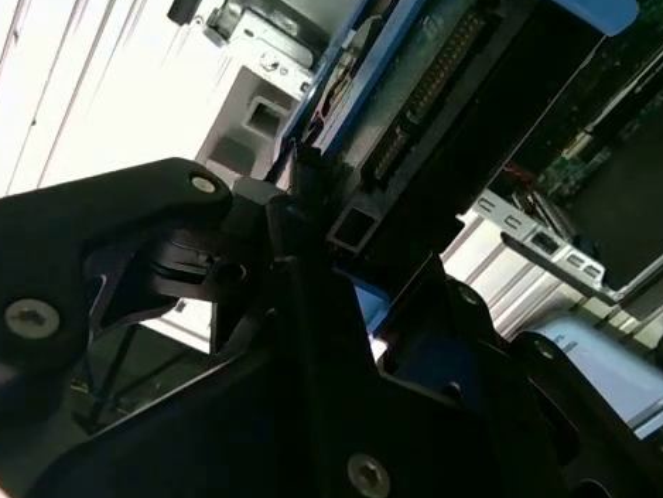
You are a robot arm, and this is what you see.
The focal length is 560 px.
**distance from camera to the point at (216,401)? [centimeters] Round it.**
7 cm

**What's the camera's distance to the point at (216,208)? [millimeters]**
106 mm

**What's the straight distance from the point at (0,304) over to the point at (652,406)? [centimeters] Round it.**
73 cm

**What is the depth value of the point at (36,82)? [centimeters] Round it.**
48 cm

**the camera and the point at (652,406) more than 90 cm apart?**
nope

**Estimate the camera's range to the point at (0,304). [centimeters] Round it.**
7 cm

